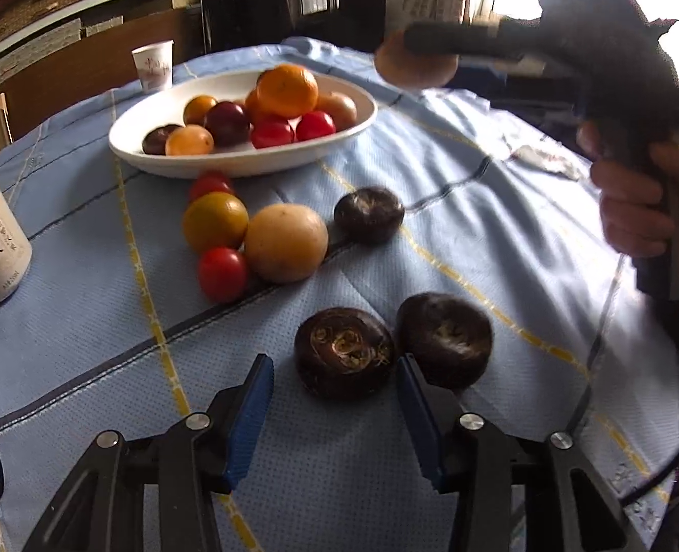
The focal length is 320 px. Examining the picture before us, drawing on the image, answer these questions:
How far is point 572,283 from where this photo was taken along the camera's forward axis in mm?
178

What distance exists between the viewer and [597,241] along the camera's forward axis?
223 millimetres

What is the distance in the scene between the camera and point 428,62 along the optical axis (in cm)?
11.9

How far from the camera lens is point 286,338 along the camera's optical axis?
14.3cm

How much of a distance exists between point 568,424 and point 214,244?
199 mm

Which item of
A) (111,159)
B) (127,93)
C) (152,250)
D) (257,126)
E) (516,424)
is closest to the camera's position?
(516,424)

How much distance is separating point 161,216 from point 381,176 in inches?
6.66

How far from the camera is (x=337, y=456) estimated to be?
0.350 feet

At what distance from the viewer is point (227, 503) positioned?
0.295 ft

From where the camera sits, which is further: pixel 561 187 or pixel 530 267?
pixel 561 187

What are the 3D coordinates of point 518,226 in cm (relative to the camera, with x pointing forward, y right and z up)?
(21.5, 14.0, 3.9)

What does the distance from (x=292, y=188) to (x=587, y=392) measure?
0.228m

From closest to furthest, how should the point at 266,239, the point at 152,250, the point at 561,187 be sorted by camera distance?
the point at 266,239 → the point at 152,250 → the point at 561,187

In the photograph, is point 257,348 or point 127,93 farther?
point 127,93

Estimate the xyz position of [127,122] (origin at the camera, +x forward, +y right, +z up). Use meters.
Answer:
(0.230, -0.207, 0.153)

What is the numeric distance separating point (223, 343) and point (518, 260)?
186 millimetres

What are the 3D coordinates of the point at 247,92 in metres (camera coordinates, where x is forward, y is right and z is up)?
(0.331, -0.113, 0.228)

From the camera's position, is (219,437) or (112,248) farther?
(112,248)

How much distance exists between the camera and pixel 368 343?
0.399 feet

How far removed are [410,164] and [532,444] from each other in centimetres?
24.5

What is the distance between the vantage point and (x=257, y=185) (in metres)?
0.217

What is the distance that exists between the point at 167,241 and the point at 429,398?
0.570 ft

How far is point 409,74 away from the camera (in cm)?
12.5
